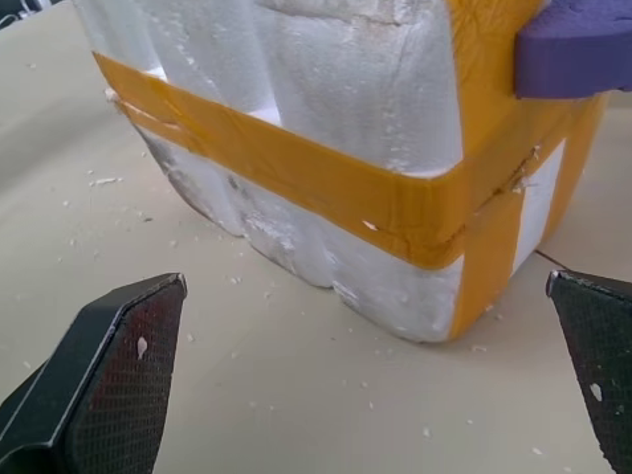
<question>Give me the depth of pixel 553,295. I need it in centimeters. Digits only.</question>
<answer>10.2</answer>
<question>Looking at this photo, what's the depth of pixel 630,295? I need it in centimeters. Digits only.</question>
<answer>8.1</answer>
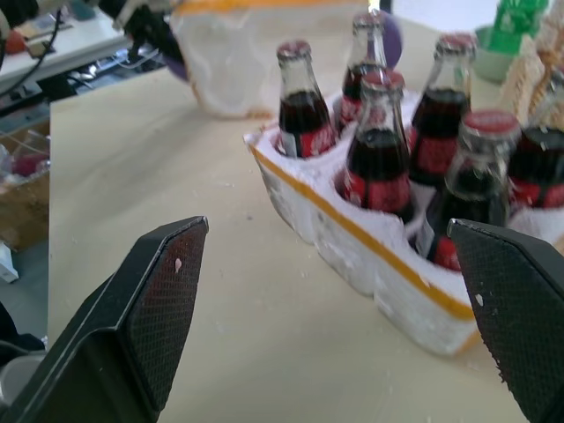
<question>Give me the depth of pixel 179,233. I need it in centimeters. Digits only.</question>
<answer>8.3</answer>
<question>Looking at this photo, what's the depth of pixel 400,186? I need it in centimeters. Digits only.</question>
<answer>26.8</answer>
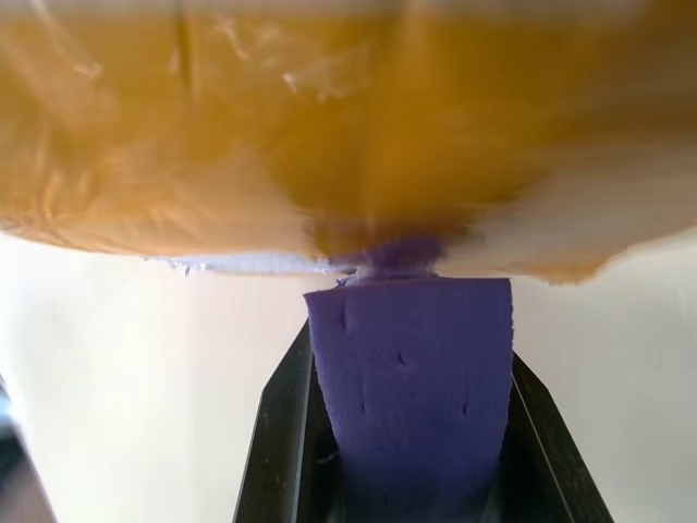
<question>Give me the depth of pixel 506,472. I need it in centimeters. Digits only.</question>
<answer>6.5</answer>
<question>Looking at this photo, what's the depth of pixel 576,475? I need it in centimeters. Digits only.</question>
<answer>5.3</answer>
